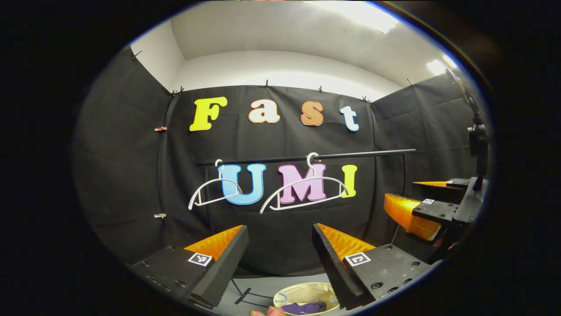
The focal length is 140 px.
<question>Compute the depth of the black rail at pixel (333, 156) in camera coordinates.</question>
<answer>The camera is 0.456 m from the black rail at pixel (333, 156).</answer>
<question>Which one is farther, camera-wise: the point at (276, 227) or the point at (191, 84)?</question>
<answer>the point at (191, 84)</answer>
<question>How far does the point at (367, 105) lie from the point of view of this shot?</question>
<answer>Estimated at 1.189 m.</answer>
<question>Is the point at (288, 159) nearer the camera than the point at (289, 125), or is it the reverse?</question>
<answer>The closer one is the point at (288, 159).</answer>
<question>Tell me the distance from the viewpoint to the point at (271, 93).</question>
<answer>Looks like 1.044 m.</answer>
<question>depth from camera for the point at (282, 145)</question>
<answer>The depth is 0.997 m.</answer>
